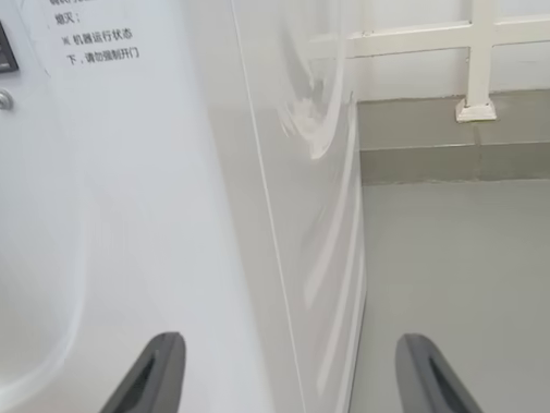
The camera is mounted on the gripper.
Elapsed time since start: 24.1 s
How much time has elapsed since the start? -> 24.1 seconds
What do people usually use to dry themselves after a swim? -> A towel
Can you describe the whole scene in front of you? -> A large, glossy white machine fills the left and middle of the view, with dark Chinese text printed near its top left and part of a dark panel at the edge. To its right is a plain grey floor, with a cream-white railing standing on a low grey ledge at the back. Two dark grey gripper fingers reach in from the bottom.
How far into the scene is the white railing near (480, 23), counting from the camera? (Unit: centimeters) -> 93.1 centimeters
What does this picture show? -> It shows a gripper's two fingers in front of a shiny white machine with Chinese text on it, beside a grey floor and a pale railing.
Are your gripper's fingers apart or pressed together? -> Apart
Find the depth of the spot at pixel (415, 28). (Unit: centimeters) -> 98.1 centimeters
